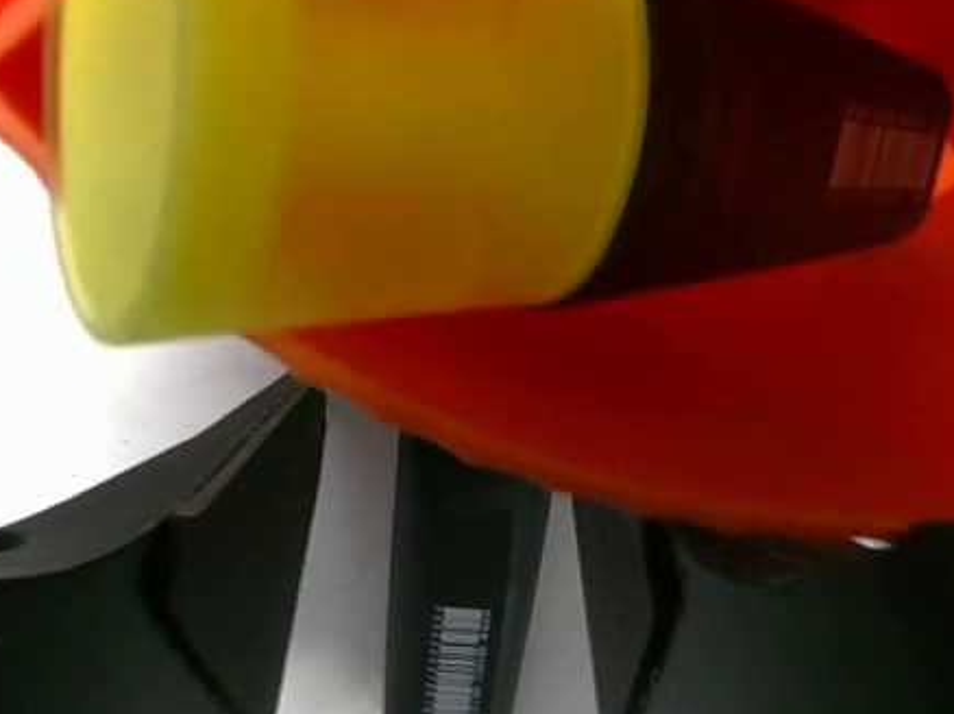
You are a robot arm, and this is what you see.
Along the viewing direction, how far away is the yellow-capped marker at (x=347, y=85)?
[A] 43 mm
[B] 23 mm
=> A
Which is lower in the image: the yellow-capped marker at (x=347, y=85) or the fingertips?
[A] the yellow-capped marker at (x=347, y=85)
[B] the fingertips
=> B
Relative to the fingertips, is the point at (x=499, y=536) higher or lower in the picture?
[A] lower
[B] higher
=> A
